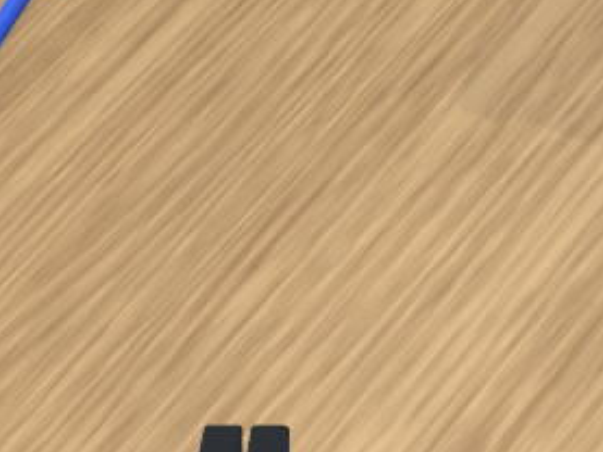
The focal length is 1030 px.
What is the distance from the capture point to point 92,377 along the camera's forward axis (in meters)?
0.260

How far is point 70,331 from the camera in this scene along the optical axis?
0.269 meters

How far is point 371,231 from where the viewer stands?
0.813 feet

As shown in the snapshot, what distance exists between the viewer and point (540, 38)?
25.5 centimetres

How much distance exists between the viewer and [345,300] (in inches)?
9.52

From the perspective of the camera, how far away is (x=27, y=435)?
0.259m

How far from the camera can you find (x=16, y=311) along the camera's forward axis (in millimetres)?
279
